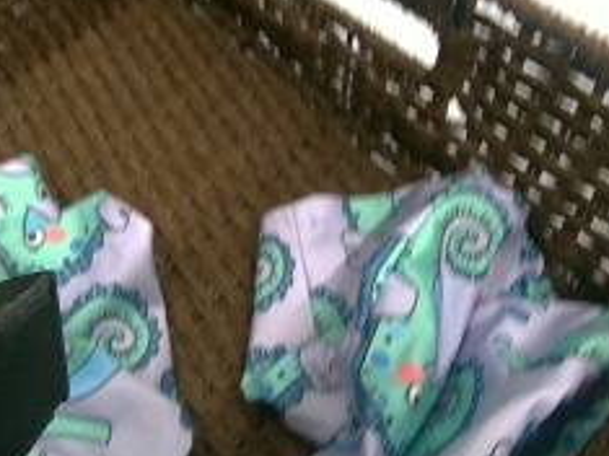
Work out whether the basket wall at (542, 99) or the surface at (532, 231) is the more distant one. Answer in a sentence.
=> Of the basket wall at (542, 99) and the surface at (532, 231), the one with the larger depth is the surface at (532, 231).
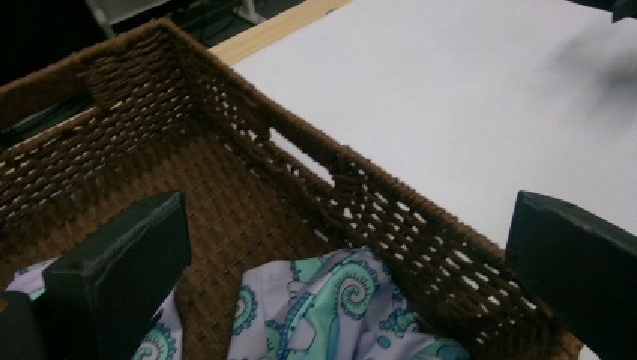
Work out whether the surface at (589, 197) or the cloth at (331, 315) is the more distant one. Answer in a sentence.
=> Of the surface at (589, 197) and the cloth at (331, 315), the one with the larger depth is the surface at (589, 197).
